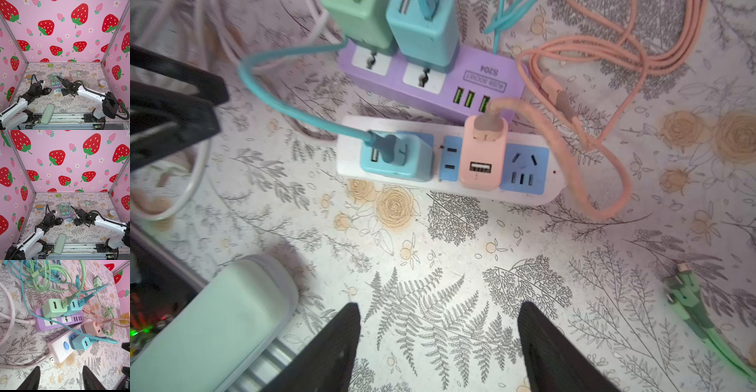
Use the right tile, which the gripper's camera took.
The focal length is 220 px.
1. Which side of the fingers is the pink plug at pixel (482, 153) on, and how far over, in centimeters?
My estimate is 2.7 cm to the right.
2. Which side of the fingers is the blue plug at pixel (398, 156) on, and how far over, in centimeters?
My estimate is 2.2 cm to the left.
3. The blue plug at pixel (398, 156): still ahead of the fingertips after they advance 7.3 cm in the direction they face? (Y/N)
N
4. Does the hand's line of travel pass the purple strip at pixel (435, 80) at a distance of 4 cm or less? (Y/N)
N
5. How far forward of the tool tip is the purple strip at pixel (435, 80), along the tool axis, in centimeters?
13.6 cm or so.
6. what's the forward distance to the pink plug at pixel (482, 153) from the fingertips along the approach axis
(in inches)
I'd say 2.5 in.
